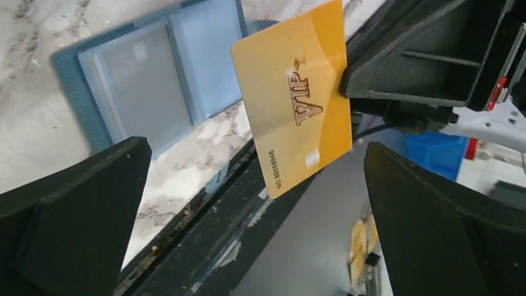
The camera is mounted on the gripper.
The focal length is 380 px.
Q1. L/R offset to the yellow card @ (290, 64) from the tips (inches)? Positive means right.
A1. +0.6

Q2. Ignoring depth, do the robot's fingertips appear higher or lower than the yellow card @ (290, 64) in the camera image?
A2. lower

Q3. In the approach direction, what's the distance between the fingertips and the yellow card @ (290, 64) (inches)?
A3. 1.2

